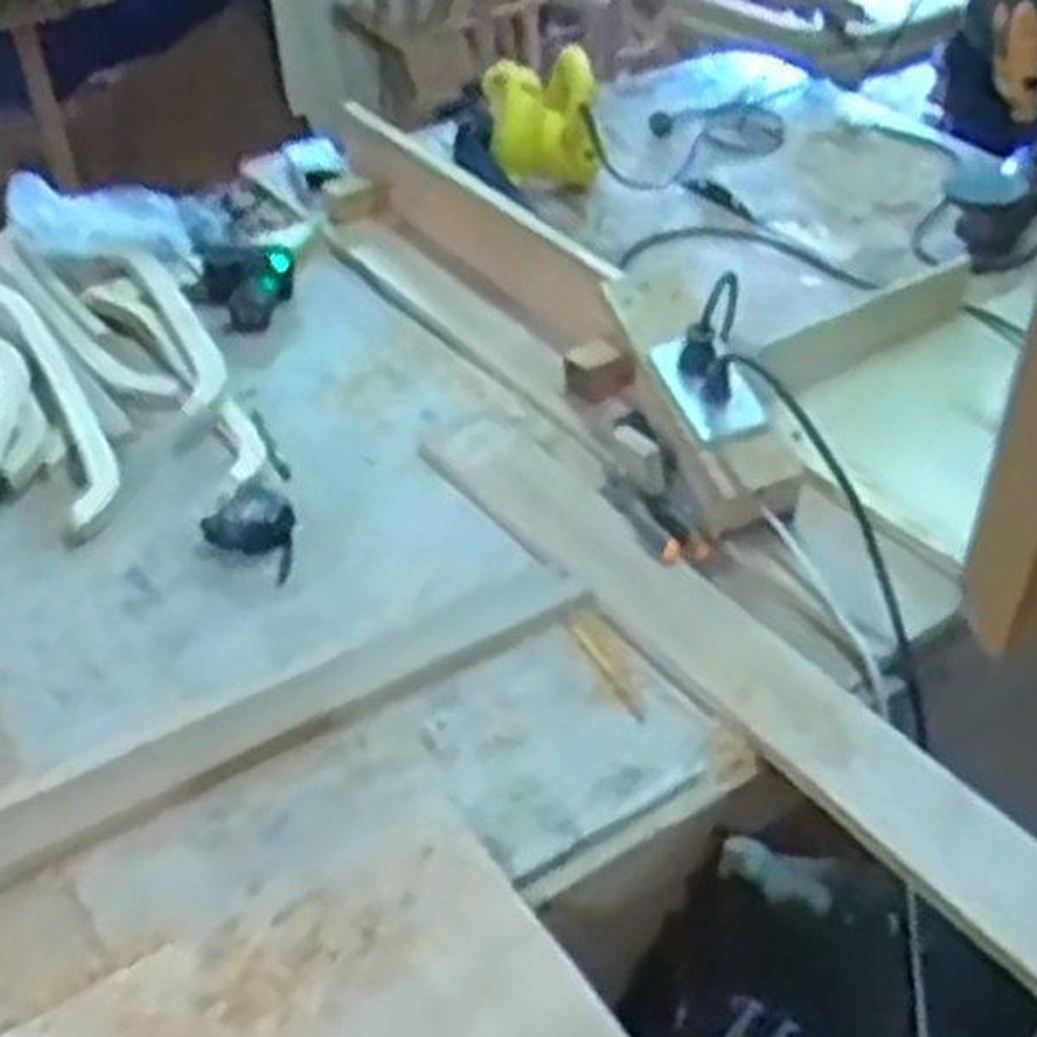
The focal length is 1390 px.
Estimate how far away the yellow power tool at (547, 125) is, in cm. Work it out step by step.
Edges: (572, 43), (572, 190)
True size parallel to the image plane ≈ 18.4 cm
Size in pixels = 190 - 43 = 147 px
Distance = focal length * true size / size in pixels = 1390 * 18.4 / 147 = 174.0 cm
